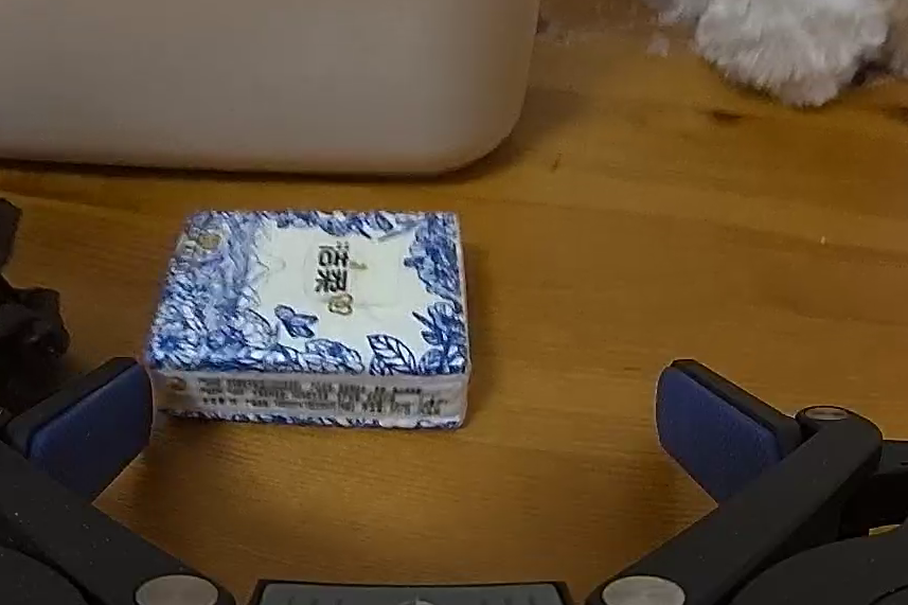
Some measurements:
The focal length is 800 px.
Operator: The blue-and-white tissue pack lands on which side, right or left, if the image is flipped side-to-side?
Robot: Right
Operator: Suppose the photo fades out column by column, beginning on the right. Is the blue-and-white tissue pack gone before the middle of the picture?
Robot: No
